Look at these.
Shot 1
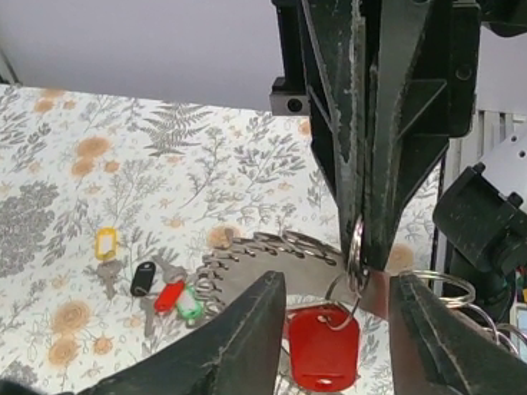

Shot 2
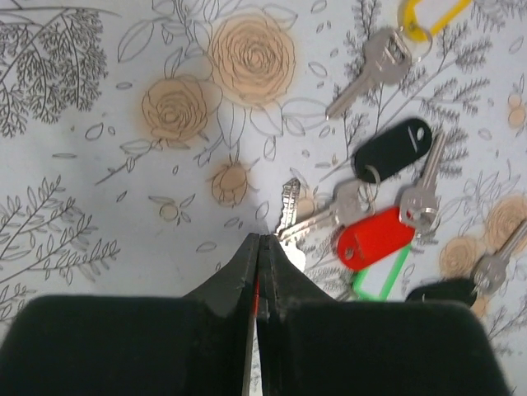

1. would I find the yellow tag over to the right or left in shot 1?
left
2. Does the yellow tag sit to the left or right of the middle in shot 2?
right
